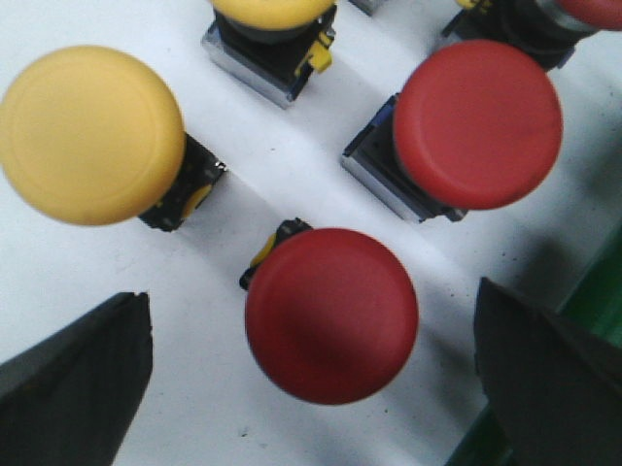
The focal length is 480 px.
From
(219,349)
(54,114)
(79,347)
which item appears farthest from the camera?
(219,349)

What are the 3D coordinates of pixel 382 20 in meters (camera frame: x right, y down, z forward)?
(0.027, -0.072, 0.182)

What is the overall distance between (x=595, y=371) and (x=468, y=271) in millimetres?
115

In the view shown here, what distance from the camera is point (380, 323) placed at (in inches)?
4.06

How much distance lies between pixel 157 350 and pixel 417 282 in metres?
0.099

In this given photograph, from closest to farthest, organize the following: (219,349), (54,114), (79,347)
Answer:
(79,347) → (54,114) → (219,349)

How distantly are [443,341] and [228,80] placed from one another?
12.7cm

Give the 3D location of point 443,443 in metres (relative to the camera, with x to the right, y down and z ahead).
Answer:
(0.049, 0.087, 0.180)

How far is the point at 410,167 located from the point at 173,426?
13.0 centimetres

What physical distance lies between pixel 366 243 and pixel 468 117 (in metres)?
0.036

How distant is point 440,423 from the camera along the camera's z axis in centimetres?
18.0

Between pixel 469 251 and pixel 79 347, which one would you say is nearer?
pixel 79 347

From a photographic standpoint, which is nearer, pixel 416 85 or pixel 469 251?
pixel 416 85

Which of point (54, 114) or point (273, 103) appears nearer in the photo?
point (54, 114)

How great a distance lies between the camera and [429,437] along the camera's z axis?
18.0 cm

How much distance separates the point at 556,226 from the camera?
0.184 meters

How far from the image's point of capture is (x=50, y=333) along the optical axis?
170 millimetres

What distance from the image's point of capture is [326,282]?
0.103 metres

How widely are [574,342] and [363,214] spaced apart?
0.109 m

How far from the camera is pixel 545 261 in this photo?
184 millimetres

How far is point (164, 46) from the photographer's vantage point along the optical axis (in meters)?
0.176

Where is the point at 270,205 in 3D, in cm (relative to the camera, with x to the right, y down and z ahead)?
(-1.5, -0.2, 17.7)

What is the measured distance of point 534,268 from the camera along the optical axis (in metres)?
0.183
